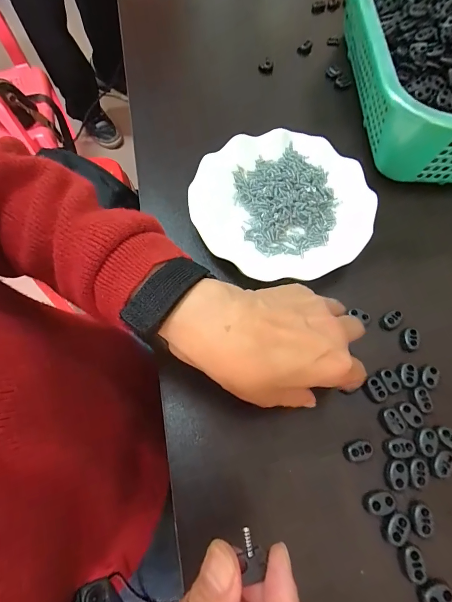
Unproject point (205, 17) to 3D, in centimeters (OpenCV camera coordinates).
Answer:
(-3.9, -55.5, 63.7)

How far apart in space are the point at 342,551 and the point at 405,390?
130 millimetres

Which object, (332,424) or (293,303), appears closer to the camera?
(293,303)

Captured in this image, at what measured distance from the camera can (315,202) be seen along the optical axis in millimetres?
334

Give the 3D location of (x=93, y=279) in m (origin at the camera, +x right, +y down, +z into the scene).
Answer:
(-0.075, -0.012, 0.185)

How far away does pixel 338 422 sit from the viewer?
266 millimetres

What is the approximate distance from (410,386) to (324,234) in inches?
6.25

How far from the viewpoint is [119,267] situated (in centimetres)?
18.5

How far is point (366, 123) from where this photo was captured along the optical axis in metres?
0.39

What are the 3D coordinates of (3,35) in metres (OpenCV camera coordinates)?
(-0.701, -0.836, 1.027)

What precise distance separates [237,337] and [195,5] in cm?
73.4

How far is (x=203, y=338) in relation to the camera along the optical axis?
0.586 ft

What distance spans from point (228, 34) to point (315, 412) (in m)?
0.75

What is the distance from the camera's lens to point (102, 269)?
0.18 meters

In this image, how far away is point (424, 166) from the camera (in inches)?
13.01

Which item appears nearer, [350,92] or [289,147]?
[289,147]

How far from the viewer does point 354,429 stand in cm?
26.4

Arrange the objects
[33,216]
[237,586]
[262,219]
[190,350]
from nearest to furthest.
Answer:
1. [237,586]
2. [190,350]
3. [33,216]
4. [262,219]

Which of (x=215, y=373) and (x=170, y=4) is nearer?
(x=215, y=373)

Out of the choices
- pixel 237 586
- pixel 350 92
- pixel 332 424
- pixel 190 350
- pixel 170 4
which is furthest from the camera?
pixel 170 4

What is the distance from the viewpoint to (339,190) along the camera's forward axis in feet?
1.13

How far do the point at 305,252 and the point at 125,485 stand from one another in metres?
0.26

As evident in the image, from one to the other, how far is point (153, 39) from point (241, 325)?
759 mm
